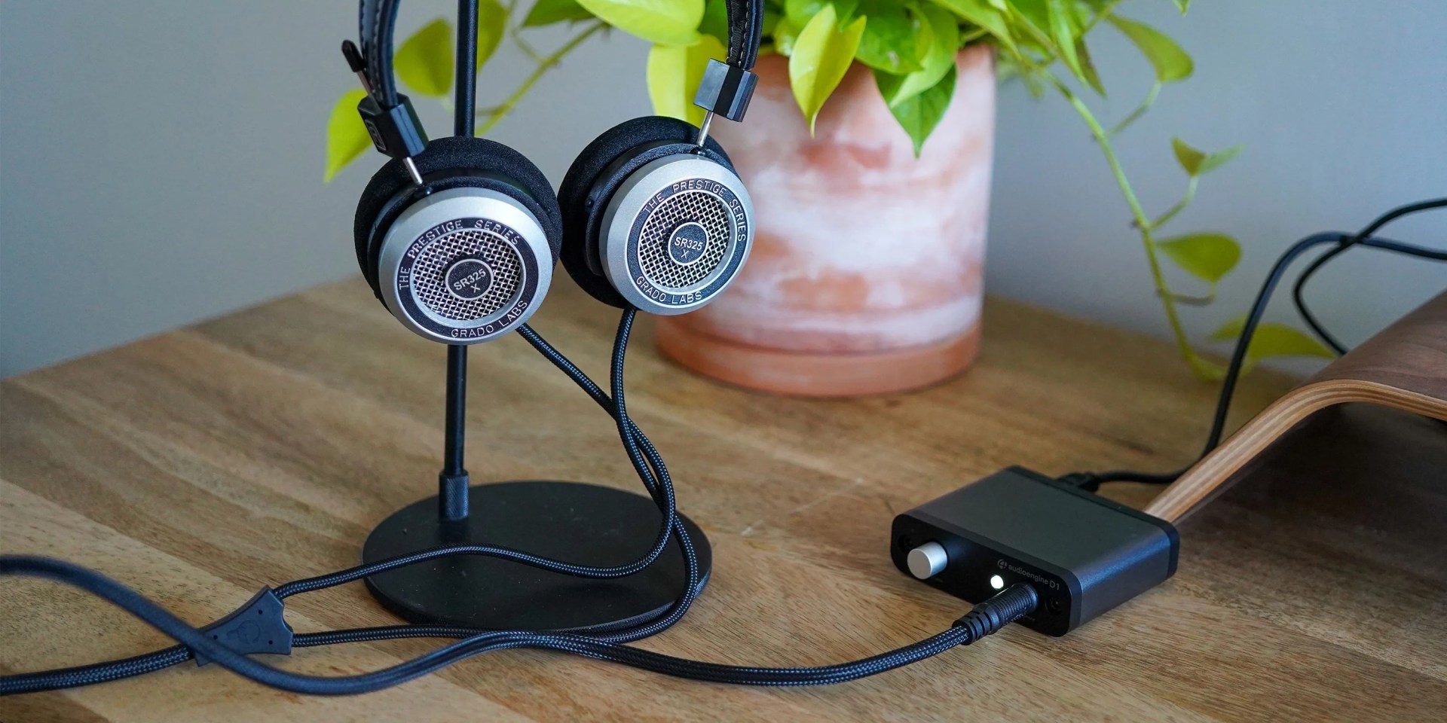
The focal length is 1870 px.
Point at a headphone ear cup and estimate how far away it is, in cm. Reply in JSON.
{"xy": [459, 240], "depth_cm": 54.6}
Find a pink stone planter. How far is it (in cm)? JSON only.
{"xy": [852, 243], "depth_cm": 78.6}
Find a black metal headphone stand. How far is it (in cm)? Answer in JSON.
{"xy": [527, 531], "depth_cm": 65.7}
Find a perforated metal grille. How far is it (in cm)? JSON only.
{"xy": [449, 254], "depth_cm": 54.6}
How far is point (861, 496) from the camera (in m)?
0.72
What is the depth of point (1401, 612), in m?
0.64
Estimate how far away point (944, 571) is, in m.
0.64
